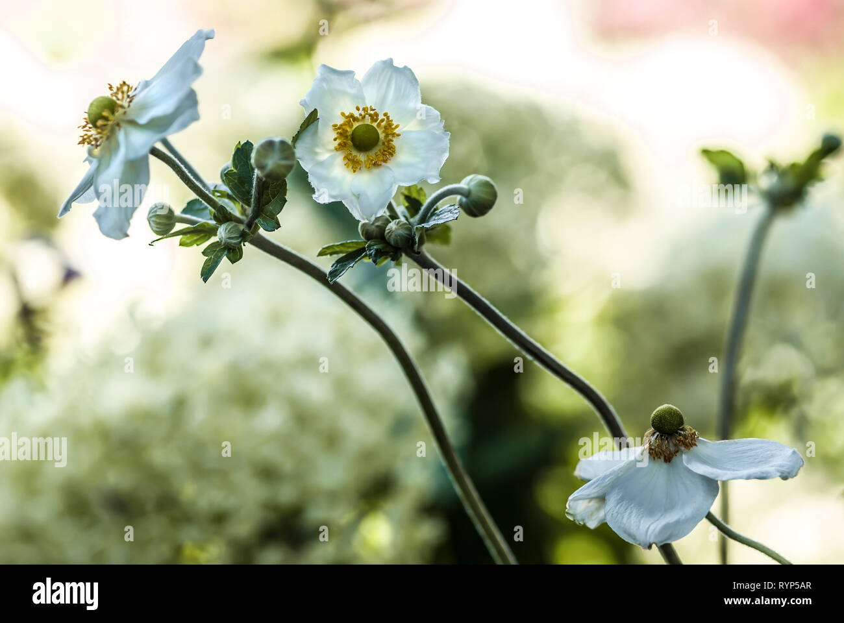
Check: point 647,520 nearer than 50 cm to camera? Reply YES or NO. YES
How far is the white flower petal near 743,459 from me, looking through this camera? 32.8 cm
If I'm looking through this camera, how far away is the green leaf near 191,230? 33.6 cm
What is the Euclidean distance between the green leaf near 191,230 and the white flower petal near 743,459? 17.0 cm
